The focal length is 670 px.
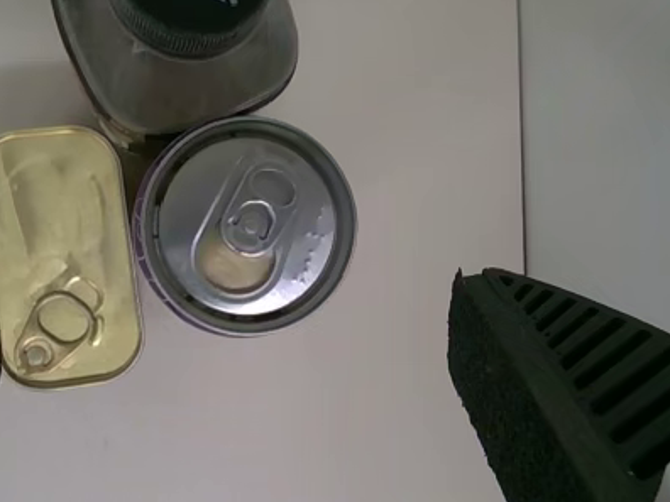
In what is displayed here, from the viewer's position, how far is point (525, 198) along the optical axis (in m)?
0.366

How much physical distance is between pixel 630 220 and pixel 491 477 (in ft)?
0.502

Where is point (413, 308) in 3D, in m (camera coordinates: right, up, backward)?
(0.039, -0.029, -0.344)

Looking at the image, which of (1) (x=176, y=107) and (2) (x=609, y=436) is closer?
(2) (x=609, y=436)

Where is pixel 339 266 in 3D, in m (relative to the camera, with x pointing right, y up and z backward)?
(0.001, -0.004, -0.175)

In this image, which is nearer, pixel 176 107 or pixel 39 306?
pixel 176 107

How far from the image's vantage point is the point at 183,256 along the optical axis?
0.162 m

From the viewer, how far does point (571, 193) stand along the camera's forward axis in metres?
0.332

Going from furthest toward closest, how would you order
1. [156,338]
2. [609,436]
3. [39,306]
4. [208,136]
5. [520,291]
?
1. [156,338]
2. [39,306]
3. [208,136]
4. [520,291]
5. [609,436]

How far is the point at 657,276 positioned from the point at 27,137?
10.14 inches

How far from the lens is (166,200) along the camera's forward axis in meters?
0.161

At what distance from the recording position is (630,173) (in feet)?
0.971

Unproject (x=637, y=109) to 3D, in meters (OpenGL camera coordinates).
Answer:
(0.126, 0.060, -0.290)

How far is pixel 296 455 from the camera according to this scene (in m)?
0.327

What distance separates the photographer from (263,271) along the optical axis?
16.9cm

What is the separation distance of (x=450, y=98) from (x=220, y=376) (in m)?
0.182

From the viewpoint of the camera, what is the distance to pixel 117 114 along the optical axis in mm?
185

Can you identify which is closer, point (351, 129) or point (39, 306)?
point (39, 306)

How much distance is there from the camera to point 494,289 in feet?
0.353

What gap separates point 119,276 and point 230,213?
10.9cm

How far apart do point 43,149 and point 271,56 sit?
110 millimetres

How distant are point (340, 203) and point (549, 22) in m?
0.220

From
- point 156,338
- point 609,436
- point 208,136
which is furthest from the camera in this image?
point 156,338
